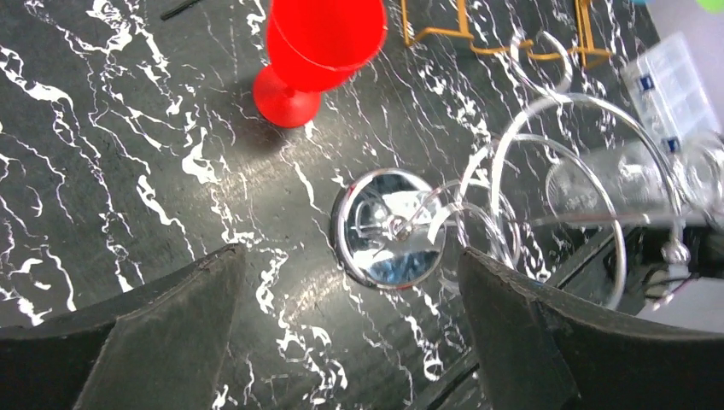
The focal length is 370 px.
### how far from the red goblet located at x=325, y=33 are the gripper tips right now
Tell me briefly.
The distance separating the red goblet located at x=325, y=33 from the fingertips is 24.1 cm.

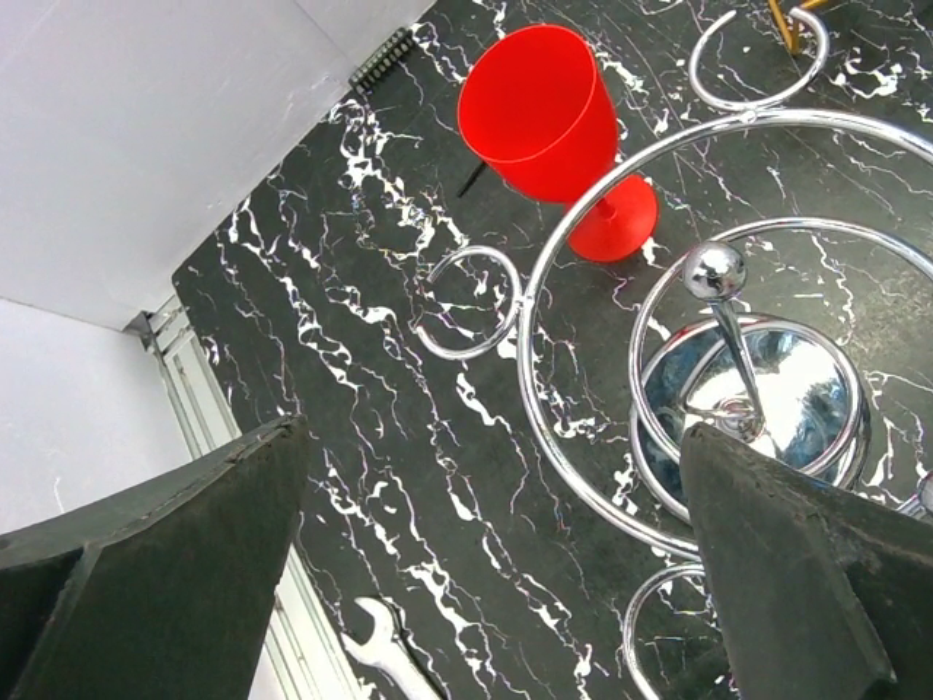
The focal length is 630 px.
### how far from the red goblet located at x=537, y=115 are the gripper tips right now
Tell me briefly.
The distance separating the red goblet located at x=537, y=115 from the fingertips is 29.8 cm.

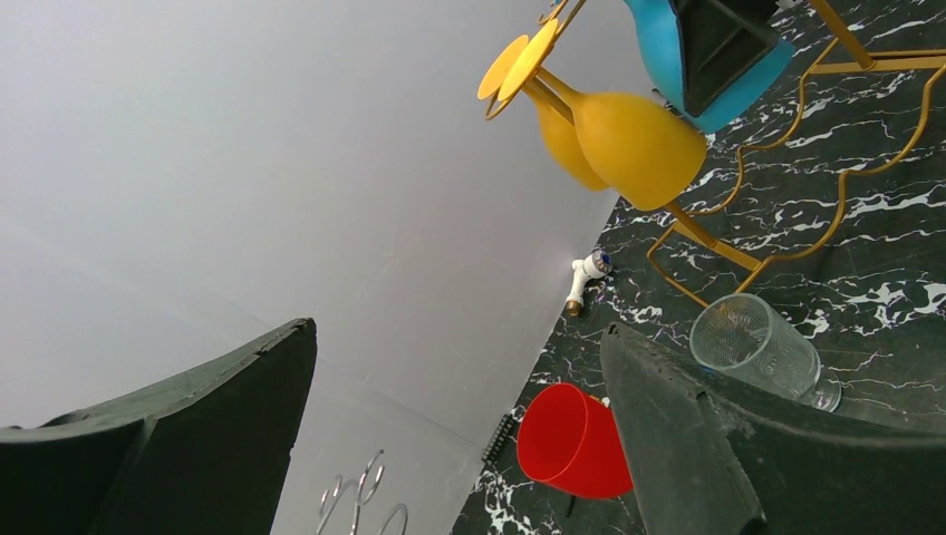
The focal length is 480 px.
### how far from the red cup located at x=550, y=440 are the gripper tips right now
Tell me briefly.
The distance separating the red cup located at x=550, y=440 from the fingertips is 32.2 cm.

